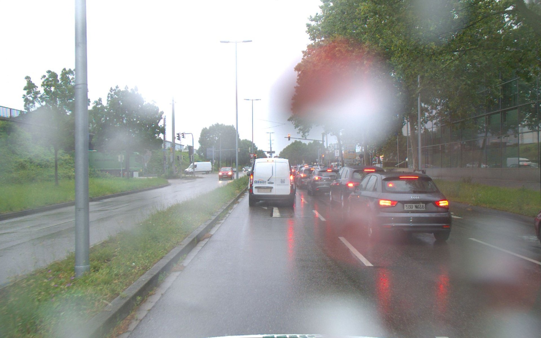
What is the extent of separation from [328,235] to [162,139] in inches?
1389

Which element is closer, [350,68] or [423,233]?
[423,233]

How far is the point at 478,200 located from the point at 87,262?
1551cm

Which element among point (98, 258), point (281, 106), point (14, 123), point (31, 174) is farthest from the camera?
point (14, 123)

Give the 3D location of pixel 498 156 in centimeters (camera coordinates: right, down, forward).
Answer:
(2735, -117, 5565)

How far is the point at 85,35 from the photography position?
572 cm

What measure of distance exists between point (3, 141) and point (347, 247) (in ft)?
114

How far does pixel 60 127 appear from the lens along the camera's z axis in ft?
97.6

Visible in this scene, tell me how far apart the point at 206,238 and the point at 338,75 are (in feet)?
73.6

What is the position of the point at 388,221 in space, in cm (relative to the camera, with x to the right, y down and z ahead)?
(231, 108, 923)

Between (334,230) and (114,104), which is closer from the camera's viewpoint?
(334,230)

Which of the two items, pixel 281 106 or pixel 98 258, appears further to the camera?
pixel 281 106

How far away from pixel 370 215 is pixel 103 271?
579cm

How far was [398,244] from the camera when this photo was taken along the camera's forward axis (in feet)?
29.9

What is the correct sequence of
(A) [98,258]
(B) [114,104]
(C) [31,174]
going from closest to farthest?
(A) [98,258]
(C) [31,174]
(B) [114,104]

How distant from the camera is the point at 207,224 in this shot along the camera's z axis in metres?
10.7

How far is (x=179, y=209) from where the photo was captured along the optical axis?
12.7 meters

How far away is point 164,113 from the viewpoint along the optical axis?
44.9 meters

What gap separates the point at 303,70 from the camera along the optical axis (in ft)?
104

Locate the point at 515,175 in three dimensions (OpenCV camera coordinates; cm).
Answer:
(1825, 63, 3451)

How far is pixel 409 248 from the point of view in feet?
30.3

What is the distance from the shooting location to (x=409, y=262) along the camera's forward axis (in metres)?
9.30

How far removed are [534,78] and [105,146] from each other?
35606 millimetres
